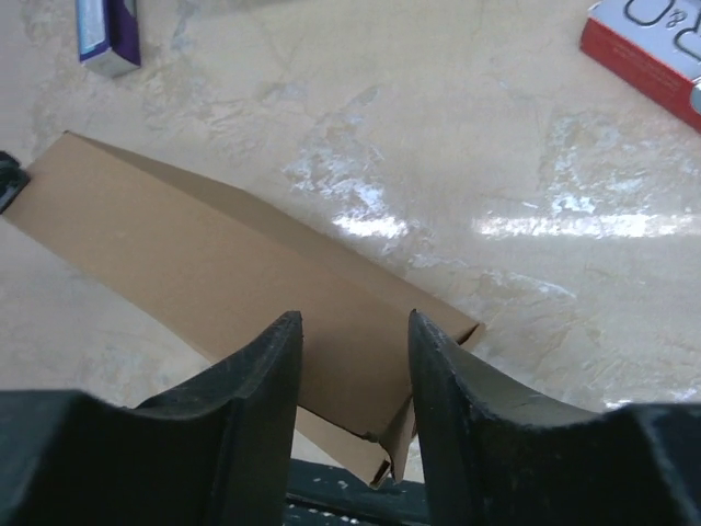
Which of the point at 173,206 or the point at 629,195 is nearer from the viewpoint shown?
the point at 173,206

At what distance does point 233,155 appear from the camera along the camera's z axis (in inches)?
16.95

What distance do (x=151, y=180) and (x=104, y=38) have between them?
1.100 feet

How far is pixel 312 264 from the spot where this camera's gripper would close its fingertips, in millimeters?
50

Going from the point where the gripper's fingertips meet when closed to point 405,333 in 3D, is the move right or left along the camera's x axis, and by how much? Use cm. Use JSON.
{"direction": "right", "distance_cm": 2.0}

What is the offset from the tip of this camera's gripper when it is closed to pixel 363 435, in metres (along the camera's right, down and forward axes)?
(0.003, 0.041, 0.003)

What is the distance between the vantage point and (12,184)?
0.23 metres

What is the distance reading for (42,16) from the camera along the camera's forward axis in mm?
547

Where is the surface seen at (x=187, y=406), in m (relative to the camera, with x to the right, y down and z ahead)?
(-0.028, 0.023, 0.071)

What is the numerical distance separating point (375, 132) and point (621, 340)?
0.26 metres

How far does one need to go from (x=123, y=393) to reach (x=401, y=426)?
426mm

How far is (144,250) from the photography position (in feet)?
0.69

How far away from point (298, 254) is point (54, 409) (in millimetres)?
162

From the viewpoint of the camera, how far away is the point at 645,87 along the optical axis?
297mm

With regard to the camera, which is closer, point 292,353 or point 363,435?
point 292,353

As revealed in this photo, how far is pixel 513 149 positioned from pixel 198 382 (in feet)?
1.04

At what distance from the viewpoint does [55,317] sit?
514 mm

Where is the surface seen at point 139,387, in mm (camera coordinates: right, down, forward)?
(-237, 127, 461)

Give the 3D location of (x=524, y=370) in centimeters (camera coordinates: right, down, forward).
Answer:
(12.6, 7.7, 32.7)

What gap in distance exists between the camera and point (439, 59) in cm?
36.1

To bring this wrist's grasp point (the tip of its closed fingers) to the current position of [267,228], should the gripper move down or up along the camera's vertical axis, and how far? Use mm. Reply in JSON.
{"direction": "up", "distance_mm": 40}

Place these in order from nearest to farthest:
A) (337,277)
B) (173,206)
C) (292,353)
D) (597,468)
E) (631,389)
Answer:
(597,468), (292,353), (337,277), (173,206), (631,389)

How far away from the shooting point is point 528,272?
329 mm

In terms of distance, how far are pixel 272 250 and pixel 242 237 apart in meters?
0.02

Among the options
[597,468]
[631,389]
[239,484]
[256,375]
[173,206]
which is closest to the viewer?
[597,468]

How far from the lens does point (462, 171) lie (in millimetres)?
350

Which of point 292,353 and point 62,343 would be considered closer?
point 292,353
